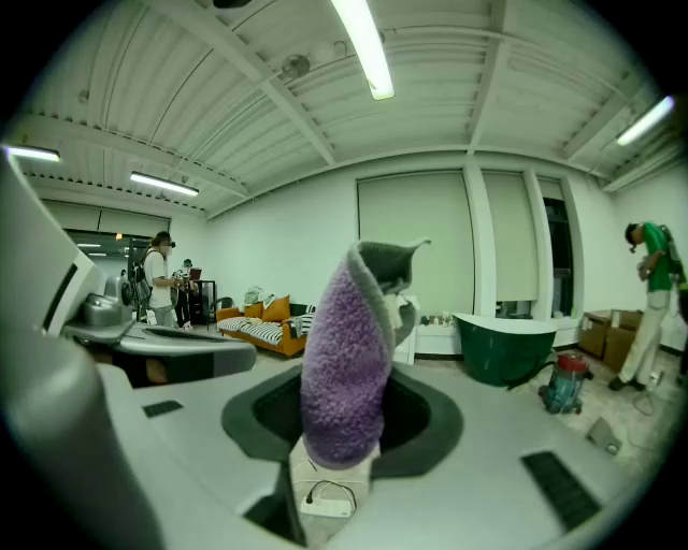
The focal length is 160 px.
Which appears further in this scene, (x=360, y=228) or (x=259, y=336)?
(x=360, y=228)

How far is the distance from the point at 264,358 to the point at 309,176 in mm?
2757

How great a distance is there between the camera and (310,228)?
2360mm

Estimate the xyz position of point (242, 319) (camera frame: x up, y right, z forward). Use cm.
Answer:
(-65.8, -161.9, 225.4)

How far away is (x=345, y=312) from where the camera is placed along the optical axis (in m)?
0.07

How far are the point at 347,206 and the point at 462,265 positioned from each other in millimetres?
1731

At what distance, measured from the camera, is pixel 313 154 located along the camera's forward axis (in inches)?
78.84

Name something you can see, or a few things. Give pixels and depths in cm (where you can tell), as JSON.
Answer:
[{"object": "green tub", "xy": [506, 346]}, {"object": "purple cloth", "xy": [344, 355], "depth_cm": 6.4}]

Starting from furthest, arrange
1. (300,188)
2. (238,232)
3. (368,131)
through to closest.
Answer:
(238,232), (300,188), (368,131)

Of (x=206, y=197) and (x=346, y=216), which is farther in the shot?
(x=206, y=197)

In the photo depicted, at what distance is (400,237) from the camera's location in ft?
6.85

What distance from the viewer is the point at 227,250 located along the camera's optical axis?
3.10 metres

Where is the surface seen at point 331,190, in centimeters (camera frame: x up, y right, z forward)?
(129.9, -21.1, 224.5)

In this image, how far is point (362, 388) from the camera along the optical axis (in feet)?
0.21

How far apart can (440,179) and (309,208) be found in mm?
1968

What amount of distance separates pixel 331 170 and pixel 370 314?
2761 millimetres

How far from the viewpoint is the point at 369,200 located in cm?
221.9

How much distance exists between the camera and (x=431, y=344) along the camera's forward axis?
1774 millimetres
